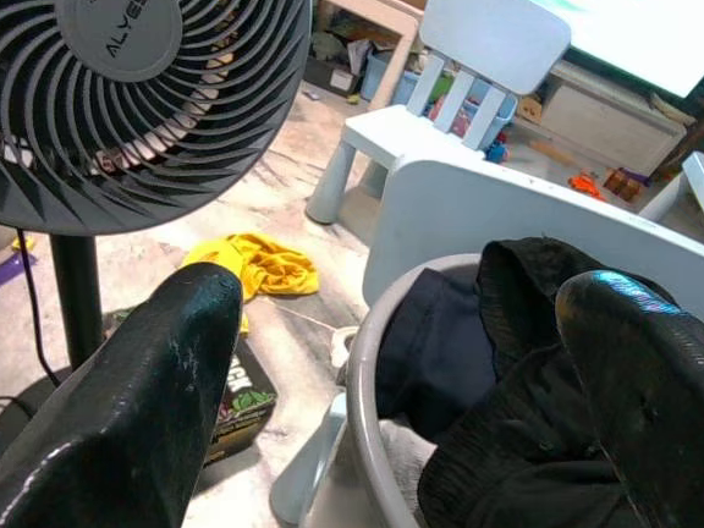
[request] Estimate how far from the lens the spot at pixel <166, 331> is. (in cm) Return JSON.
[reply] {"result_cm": 7.1}
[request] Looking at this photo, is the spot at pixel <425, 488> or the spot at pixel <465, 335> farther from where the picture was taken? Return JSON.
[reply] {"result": "spot at pixel <465, 335>"}
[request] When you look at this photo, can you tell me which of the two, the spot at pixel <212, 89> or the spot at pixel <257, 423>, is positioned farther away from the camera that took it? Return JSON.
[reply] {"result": "spot at pixel <257, 423>"}
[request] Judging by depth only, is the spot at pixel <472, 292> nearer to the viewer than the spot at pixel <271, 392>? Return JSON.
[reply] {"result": true}
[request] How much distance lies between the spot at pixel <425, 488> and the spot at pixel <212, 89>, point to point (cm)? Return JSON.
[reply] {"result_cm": 30.9}
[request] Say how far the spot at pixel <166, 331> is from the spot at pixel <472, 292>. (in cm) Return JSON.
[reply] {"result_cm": 38.2}
